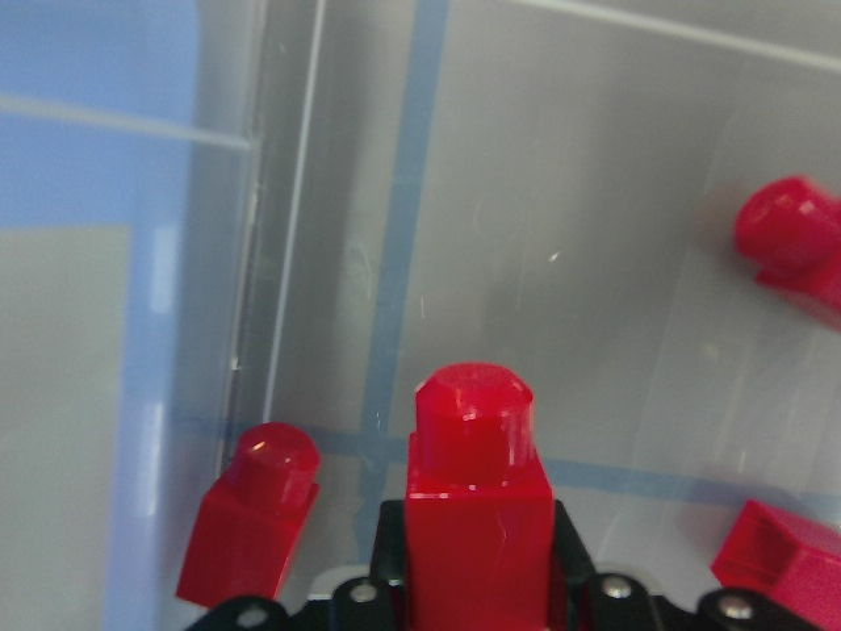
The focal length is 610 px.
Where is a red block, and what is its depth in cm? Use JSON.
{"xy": [480, 505], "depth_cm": 13.3}
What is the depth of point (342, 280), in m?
0.203
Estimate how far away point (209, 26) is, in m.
0.164
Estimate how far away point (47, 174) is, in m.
0.162
